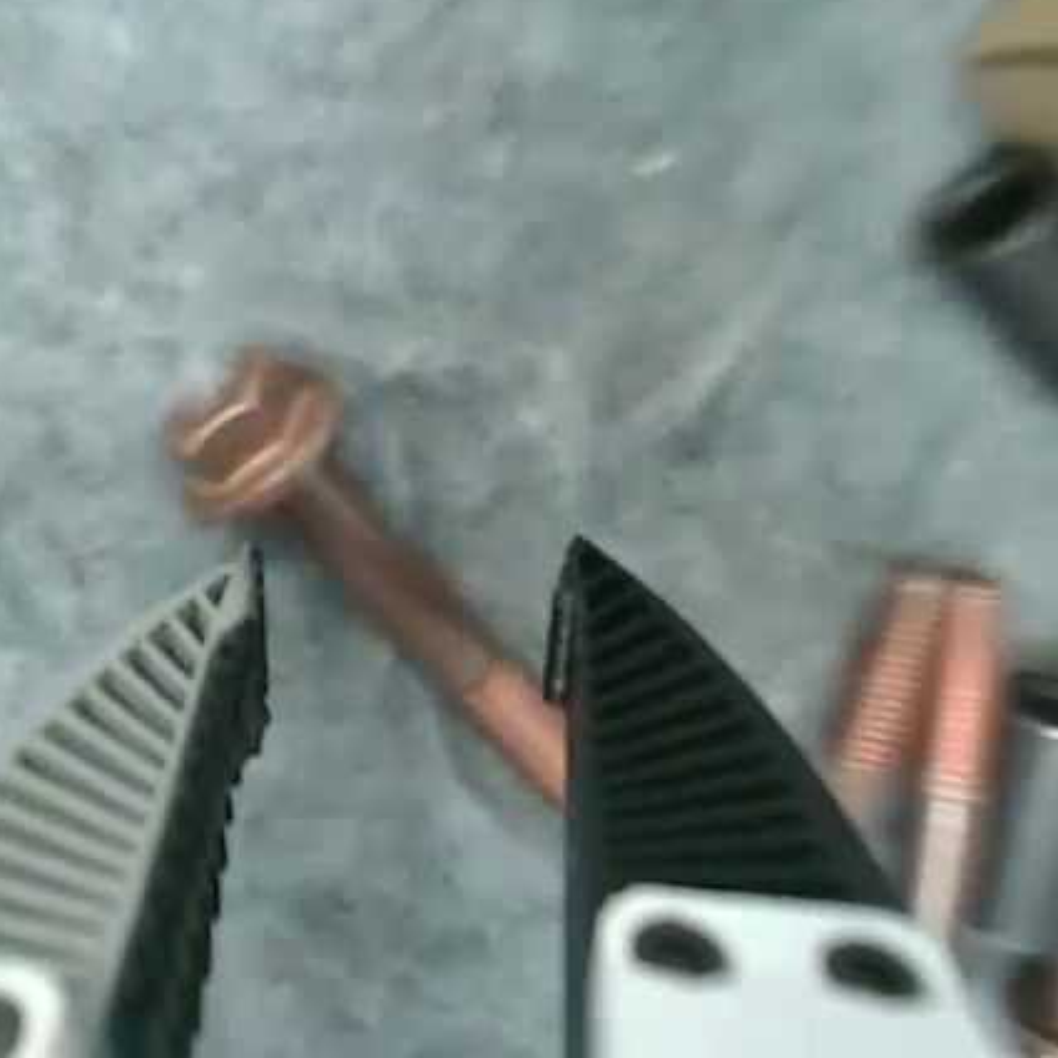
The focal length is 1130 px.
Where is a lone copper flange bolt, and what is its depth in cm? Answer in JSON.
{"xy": [334, 516], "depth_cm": 12.6}
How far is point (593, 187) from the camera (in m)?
0.126
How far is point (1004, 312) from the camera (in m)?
0.137
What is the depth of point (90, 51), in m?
0.115
